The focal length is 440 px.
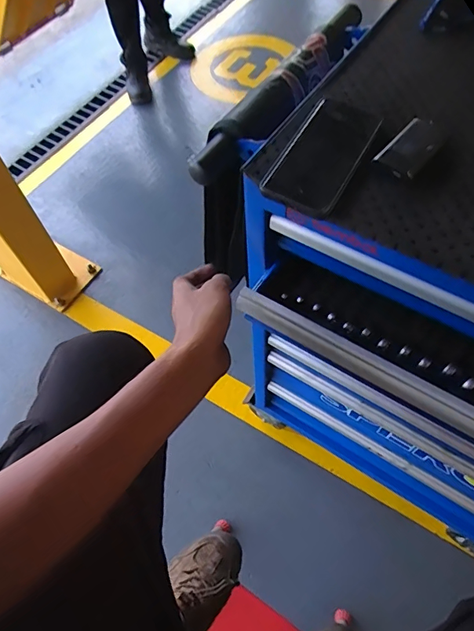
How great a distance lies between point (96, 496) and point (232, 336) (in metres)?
0.998

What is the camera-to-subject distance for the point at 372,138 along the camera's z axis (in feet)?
1.652

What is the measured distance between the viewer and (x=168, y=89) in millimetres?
2606

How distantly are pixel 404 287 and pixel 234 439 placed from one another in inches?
37.33

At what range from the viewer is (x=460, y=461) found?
759 millimetres

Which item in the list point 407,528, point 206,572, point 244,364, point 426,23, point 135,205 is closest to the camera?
point 426,23

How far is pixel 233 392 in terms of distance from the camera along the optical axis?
1.338 meters

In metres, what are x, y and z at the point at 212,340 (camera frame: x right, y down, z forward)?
(-0.023, 0.024, 0.419)

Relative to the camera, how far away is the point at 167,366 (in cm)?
40.4

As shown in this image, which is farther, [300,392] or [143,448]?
[300,392]

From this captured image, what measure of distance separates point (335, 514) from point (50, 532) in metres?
1.050

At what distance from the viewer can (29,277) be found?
1.770 m

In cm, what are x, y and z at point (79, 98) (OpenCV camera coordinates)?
(-85.2, -117.1, 237.2)

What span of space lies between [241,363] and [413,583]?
0.743 m

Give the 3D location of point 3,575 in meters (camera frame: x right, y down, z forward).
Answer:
(-0.174, 0.194, 0.327)

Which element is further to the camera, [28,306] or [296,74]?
[28,306]

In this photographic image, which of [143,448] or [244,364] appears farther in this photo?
[244,364]

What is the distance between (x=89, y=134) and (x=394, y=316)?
2369 millimetres

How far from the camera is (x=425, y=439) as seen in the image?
2.603 feet

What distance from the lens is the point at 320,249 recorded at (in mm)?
532

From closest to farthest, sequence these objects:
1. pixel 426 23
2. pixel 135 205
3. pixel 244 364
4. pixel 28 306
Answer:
pixel 426 23 → pixel 244 364 → pixel 28 306 → pixel 135 205

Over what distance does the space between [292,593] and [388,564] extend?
26.0 centimetres

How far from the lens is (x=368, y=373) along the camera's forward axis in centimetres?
56.1
